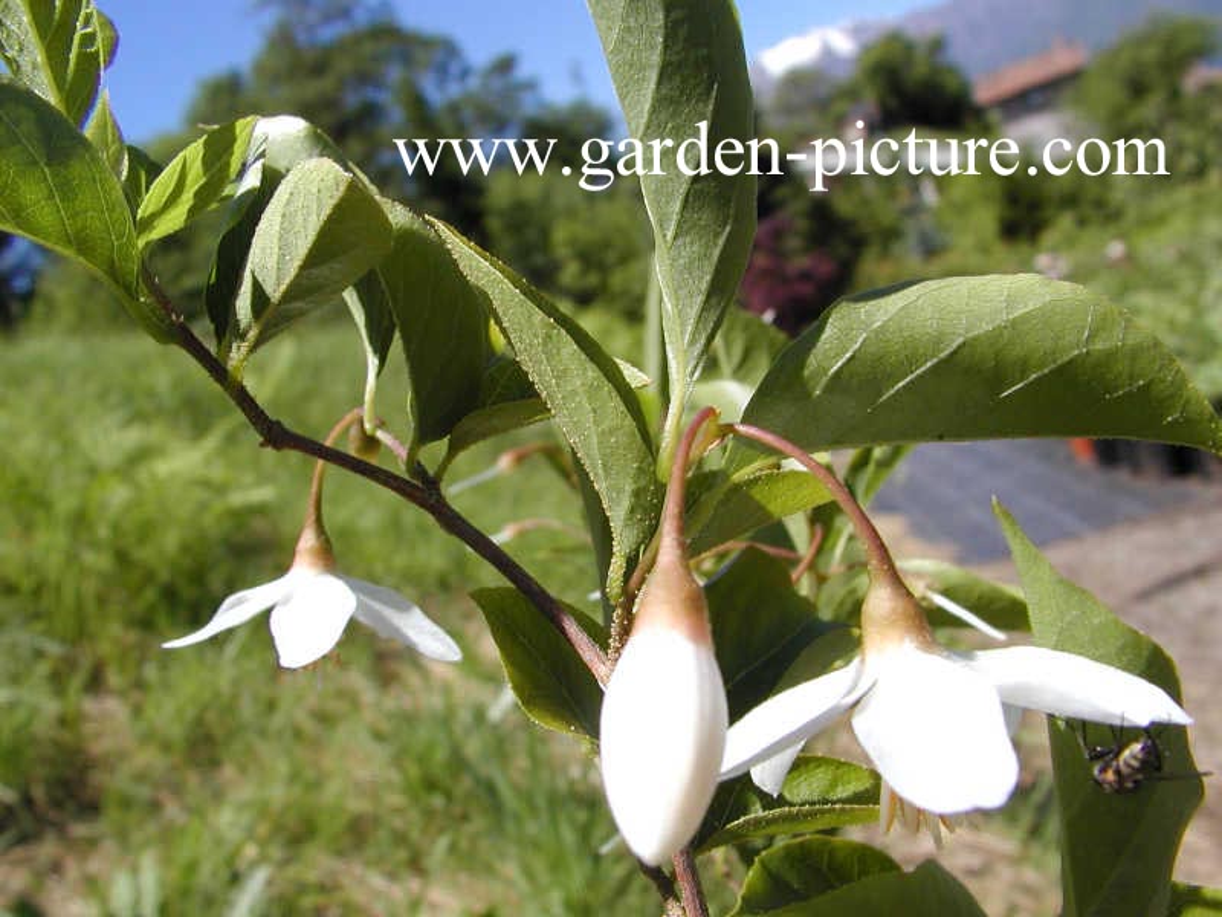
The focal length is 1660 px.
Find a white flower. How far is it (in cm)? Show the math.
Location: (937, 709)
Edges: (730, 728), (1166, 696)
Size in pixels = √((1166 - 730)² + (728 - 696)²) = 437 px
Real size ≈ 2.9 cm
Depth = focal length × real size / size in pixels = 1660 × 2.9 / 437 = 11.0 cm
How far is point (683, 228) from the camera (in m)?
0.120
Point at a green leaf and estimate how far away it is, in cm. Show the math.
Location: (575, 398)
Edges: (434, 220), (651, 535)
Size in pixels = √((651 - 434)² + (535 - 220)²) = 383 px
Real size ≈ 2.7 cm
Depth = focal length × real size / size in pixels = 1660 × 2.7 / 383 = 11.7 cm
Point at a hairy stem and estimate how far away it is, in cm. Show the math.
Location: (390, 482)
Edges: (147, 285), (605, 656)
Size in pixels = √((605 - 147)² + (656 - 285)²) = 589 px
Real size ≈ 4.7 cm
Depth = focal length × real size / size in pixels = 1660 × 4.7 / 589 = 13.2 cm
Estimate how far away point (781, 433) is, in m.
0.118
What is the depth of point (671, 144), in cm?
11.7
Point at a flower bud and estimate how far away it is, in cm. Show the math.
Location: (665, 717)
Edges: (653, 864), (677, 546)
Size in pixels = √((677 - 653)² + (864 - 546)²) = 319 px
Real size ≈ 2.0 cm
Depth = focal length × real size / size in pixels = 1660 × 2.0 / 319 = 10.4 cm
